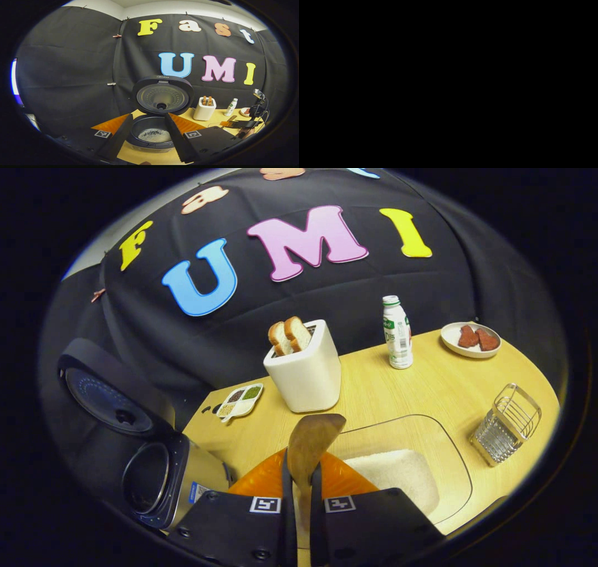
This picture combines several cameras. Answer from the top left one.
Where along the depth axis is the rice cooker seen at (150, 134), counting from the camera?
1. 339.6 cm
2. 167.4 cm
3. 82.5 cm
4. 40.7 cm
4
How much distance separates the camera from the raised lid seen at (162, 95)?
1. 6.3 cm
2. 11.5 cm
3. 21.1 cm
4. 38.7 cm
4
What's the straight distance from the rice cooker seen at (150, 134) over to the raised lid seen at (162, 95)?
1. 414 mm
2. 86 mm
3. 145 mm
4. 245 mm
4
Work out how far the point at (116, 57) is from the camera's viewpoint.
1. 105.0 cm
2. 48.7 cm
1
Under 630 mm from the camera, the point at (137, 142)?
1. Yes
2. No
1
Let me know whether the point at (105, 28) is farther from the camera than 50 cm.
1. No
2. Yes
2
